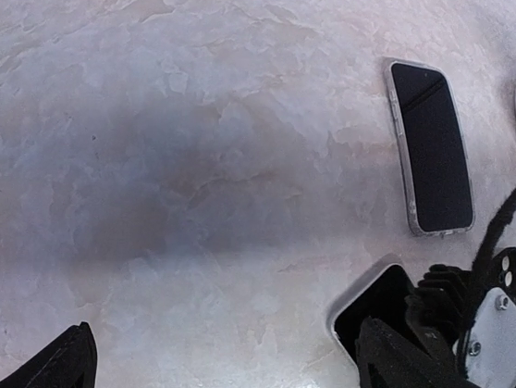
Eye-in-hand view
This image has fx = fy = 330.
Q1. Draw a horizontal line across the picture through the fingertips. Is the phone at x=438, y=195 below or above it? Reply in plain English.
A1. The phone at x=438, y=195 appears above the fingertips in the picture.

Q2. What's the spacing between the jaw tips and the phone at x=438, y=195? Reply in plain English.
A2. Estimated at 8.7 inches.

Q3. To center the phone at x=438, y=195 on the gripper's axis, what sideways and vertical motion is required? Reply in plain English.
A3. The gripper should go 6.9 inches right and 0.8 inches down.

